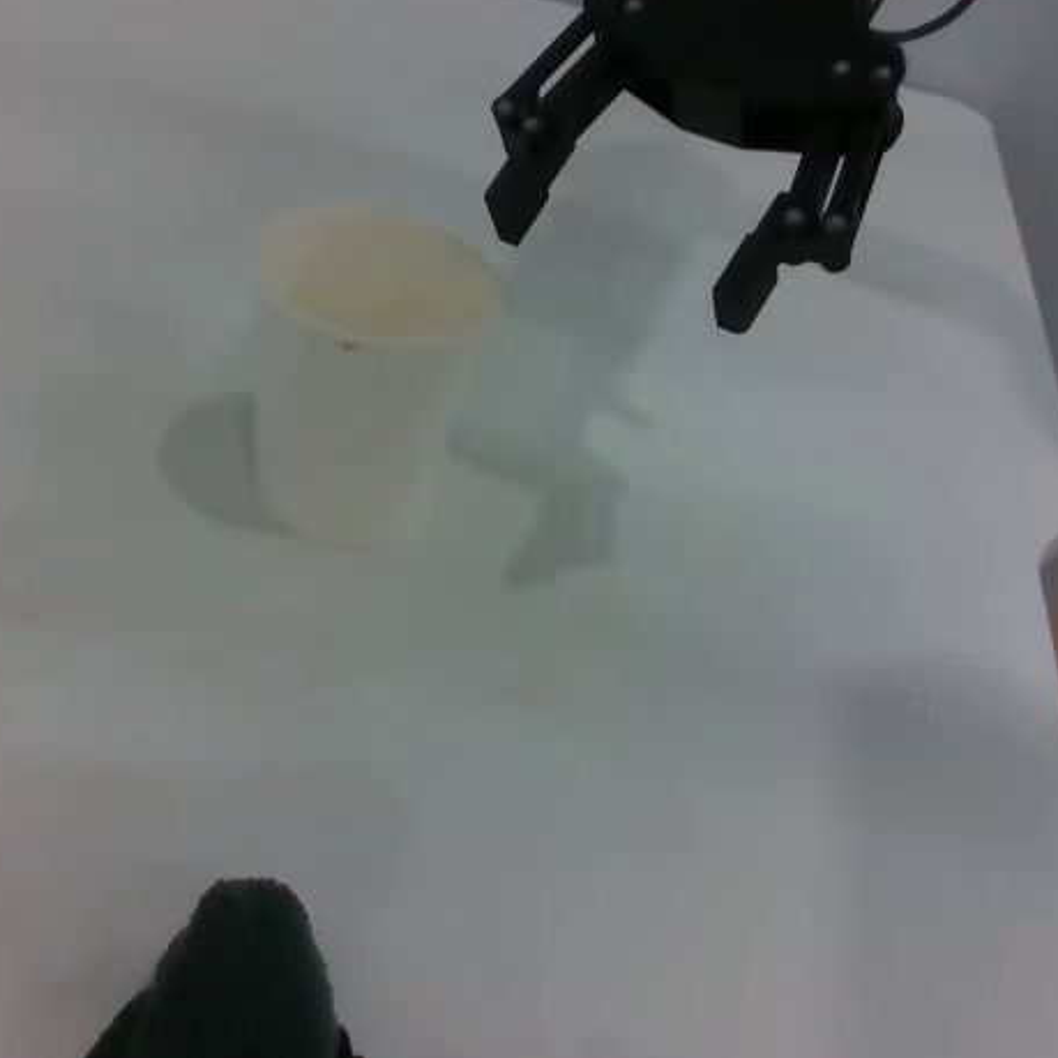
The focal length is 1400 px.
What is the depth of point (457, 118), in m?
0.681
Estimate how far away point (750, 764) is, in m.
0.386
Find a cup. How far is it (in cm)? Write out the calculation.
Position in the image: (379, 303)
Endpoints: (293, 529), (398, 214)
Size in the image = √((398 - 293)² + (529 - 214)²) = 332 px
Real size ≈ 9.9 cm
Distance from the camera = focal length · real size / size in the image = 1400 · 9.9 / 332 = 41.7 cm
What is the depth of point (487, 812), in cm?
35.7
